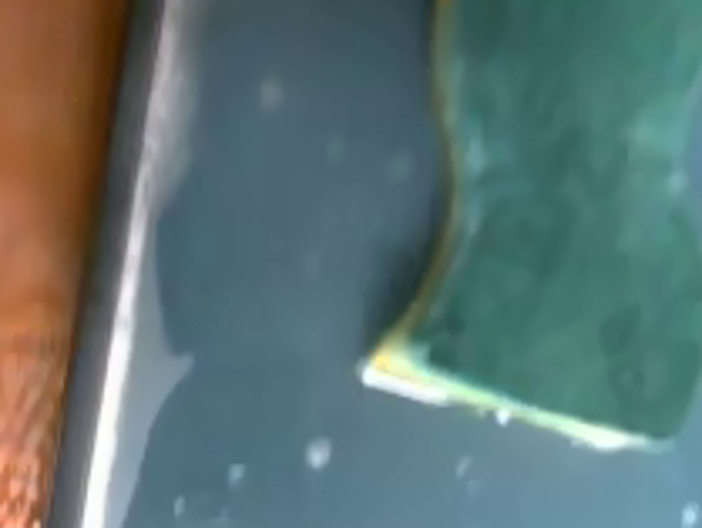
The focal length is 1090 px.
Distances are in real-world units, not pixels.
How far do you reckon the spot at pixel (x=334, y=35) is from the spot at pixel (x=646, y=146)? Roughly is fine.
Answer: ~76 millimetres
Compute the depth of the spot at pixel (x=512, y=422) in camera coordinates. Roughly is fine.
Answer: It's roughly 260 millimetres from the lens.
depth of the spot at pixel (x=139, y=153)
Roughly is fine.
Answer: 246 millimetres from the camera.
please estimate depth for the spot at pixel (x=334, y=35)
Roughly is fine.
Answer: Around 256 millimetres.
Depth estimate for the spot at pixel (x=428, y=290), please. Roughly is fine.
Answer: About 238 millimetres from the camera.
Distance of the spot at pixel (x=465, y=415) from the lens? Roughly is fine.
Answer: The spot at pixel (x=465, y=415) sits about 258 millimetres away.
Tell me how far it is between the spot at pixel (x=139, y=153) and the spot at pixel (x=465, y=415). Roughly is fine.
Answer: 97 millimetres
